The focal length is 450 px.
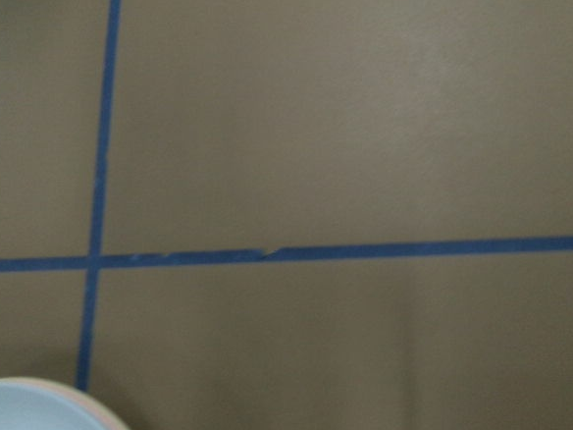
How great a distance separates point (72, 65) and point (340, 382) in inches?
12.82

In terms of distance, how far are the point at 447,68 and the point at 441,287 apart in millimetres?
167

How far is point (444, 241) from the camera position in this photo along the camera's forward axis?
321 mm

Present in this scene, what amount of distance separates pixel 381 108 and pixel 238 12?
0.475 feet

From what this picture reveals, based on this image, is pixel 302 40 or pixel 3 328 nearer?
pixel 3 328

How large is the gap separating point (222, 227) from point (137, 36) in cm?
17.7

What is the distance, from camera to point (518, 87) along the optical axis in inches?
13.50

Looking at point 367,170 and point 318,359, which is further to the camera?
point 367,170

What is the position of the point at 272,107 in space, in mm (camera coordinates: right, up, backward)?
(-11, 85, -359)

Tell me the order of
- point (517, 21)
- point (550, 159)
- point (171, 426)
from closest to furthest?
point (171, 426)
point (550, 159)
point (517, 21)

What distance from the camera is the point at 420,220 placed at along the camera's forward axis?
328mm

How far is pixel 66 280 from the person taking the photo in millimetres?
331

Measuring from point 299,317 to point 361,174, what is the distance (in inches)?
4.55

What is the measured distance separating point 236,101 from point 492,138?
0.641 feet

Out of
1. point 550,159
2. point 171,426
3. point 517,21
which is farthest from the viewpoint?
point 517,21

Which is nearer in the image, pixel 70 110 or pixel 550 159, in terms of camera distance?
pixel 550 159

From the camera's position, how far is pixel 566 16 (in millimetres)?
357

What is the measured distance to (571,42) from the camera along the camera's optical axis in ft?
1.148

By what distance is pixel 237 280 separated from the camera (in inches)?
12.94

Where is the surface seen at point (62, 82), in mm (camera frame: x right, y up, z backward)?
(-183, 108, -369)

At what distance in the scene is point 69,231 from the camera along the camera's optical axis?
0.341m

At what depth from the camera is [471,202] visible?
326 mm

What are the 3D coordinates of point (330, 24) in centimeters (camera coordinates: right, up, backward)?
(3.5, 15.5, -37.0)
